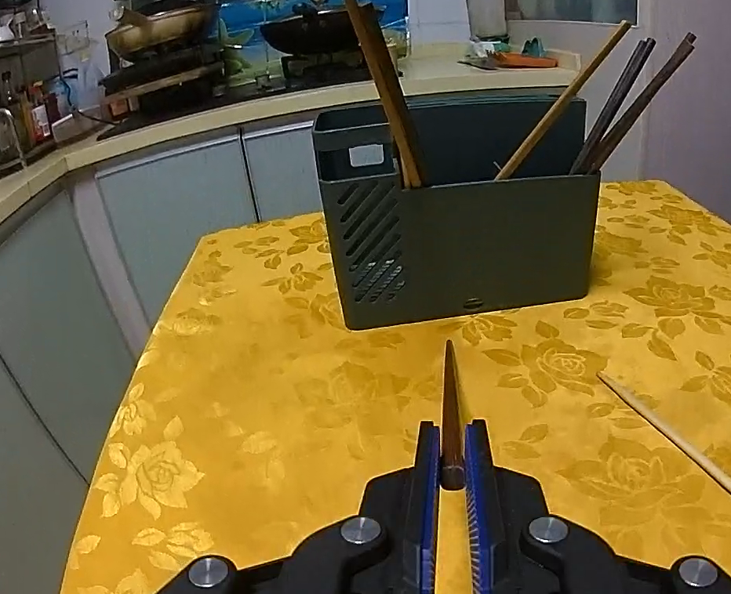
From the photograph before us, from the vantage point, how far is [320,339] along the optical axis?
0.39 meters

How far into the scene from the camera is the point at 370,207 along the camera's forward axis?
33.6 cm

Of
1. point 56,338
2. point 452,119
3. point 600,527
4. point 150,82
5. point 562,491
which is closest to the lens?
point 600,527

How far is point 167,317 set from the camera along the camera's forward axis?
45.5cm

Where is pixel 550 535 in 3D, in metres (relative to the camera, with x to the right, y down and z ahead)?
(0.029, 0.039, 0.068)

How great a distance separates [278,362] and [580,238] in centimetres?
25.7

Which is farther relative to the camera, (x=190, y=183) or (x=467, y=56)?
(x=467, y=56)

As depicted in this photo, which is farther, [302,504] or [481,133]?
[481,133]

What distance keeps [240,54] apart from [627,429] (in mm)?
1500

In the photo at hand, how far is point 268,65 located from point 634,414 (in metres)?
1.47

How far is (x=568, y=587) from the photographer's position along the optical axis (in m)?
0.06

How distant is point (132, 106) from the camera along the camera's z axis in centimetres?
125.6

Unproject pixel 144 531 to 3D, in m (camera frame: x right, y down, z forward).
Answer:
(-0.140, 0.138, 0.248)

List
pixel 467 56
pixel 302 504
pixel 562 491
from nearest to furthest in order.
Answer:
pixel 562 491, pixel 302 504, pixel 467 56

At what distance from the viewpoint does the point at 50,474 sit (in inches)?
28.61

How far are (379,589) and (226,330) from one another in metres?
0.38

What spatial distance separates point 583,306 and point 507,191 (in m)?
0.12

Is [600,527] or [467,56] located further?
[467,56]

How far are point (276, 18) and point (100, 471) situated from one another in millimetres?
1414

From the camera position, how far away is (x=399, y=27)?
4.464ft

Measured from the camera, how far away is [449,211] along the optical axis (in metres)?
0.34

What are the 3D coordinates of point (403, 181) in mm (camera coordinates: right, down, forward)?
(25, -80, 329)

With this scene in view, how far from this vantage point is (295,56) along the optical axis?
3.685 feet
